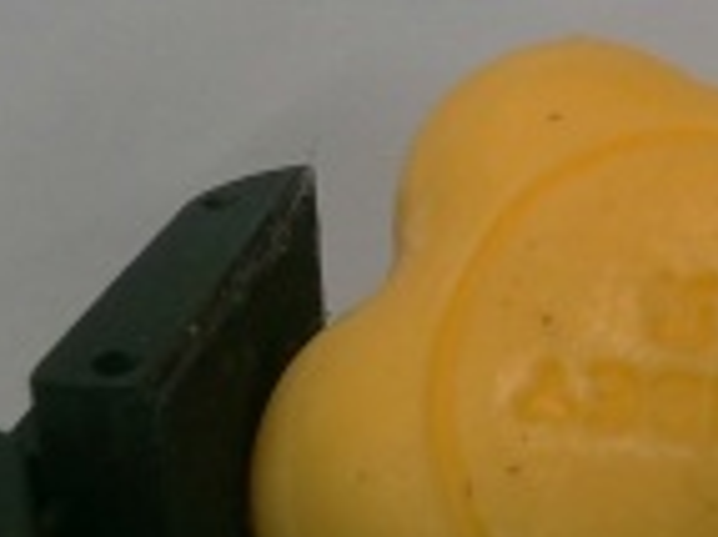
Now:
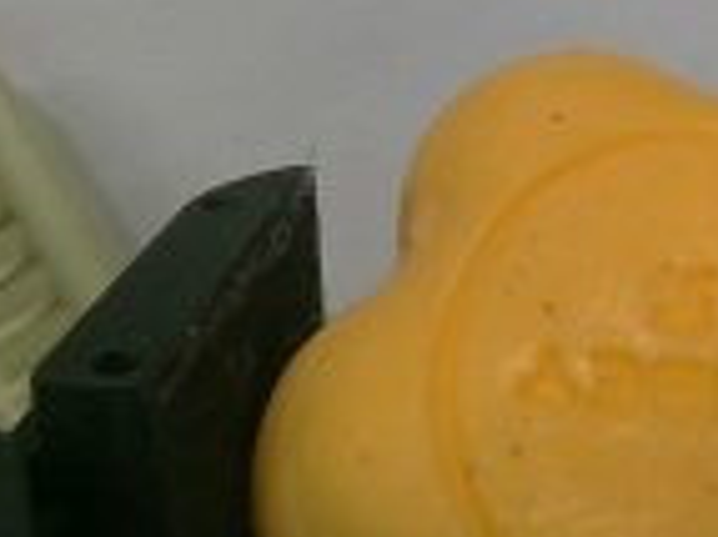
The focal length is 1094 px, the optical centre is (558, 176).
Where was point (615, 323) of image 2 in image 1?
moved
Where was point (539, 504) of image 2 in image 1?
moved
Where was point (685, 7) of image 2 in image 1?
out of view
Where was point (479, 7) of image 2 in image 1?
out of view
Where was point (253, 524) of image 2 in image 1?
on the gripper
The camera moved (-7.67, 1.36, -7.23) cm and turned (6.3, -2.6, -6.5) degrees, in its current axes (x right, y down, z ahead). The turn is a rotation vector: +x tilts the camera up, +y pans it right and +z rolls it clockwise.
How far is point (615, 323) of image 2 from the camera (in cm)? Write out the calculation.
Same point in image 1: it moved, so can't triangulate
Depth: about 6.9 cm
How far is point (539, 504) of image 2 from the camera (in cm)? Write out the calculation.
Same point in image 1: it moved, so can't triangulate
Depth: about 6.6 cm
